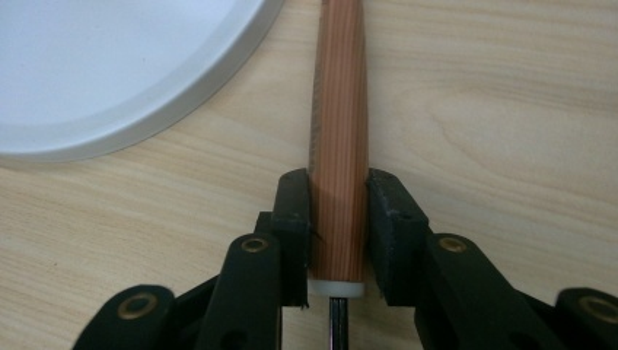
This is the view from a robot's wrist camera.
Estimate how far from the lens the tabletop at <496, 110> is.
Approximately 4.5 inches
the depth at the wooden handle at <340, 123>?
Approximately 3.4 inches
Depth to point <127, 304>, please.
Approximately 2.2 inches
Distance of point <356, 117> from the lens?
Approximately 3.4 inches
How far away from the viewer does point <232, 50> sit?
Approximately 4.8 inches
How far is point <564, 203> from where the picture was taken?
Approximately 4.1 inches
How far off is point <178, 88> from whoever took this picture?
Approximately 4.7 inches
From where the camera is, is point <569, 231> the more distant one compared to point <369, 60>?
No
